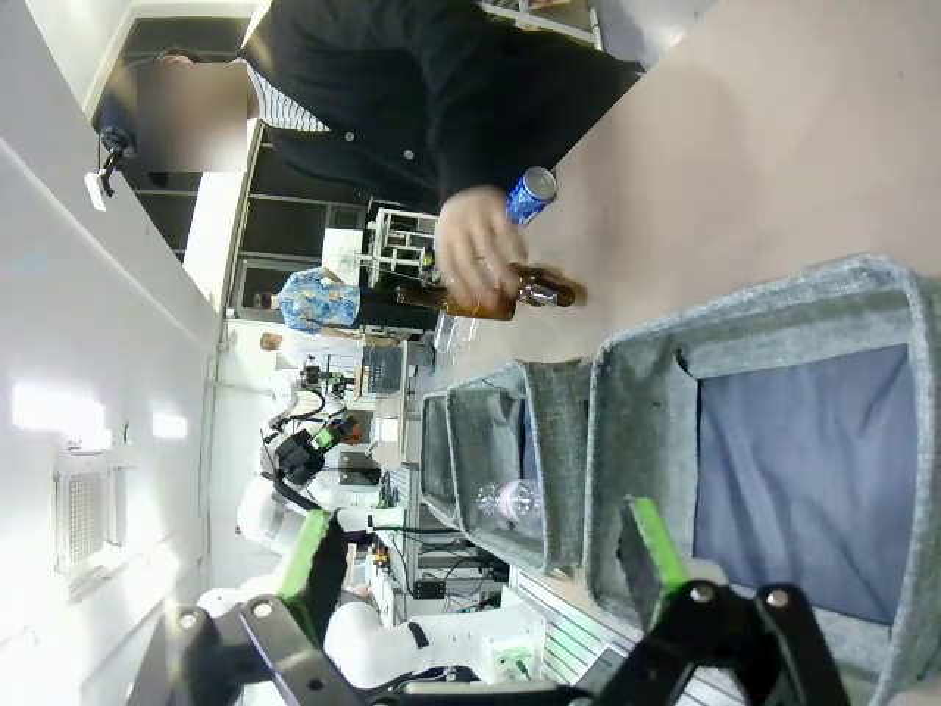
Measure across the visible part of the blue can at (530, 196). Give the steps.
True size ~ 5.1 cm
Opposite edges: (517, 183), (542, 208)
Size in pixels = sqrt((542 - 517)**2 + (208 - 183)**2) = 35 px
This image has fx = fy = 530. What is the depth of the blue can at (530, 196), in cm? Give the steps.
Distance from the camera = focal length * true size / size in pixels = 530 * 5.1 / 35 = 77.2 cm
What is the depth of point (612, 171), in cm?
57.9
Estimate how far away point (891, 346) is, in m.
0.235
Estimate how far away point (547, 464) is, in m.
0.497
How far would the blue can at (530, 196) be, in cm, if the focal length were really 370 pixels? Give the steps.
Distance from the camera = focal length * true size / size in pixels = 370 * 5.1 / 35 = 53.9 cm
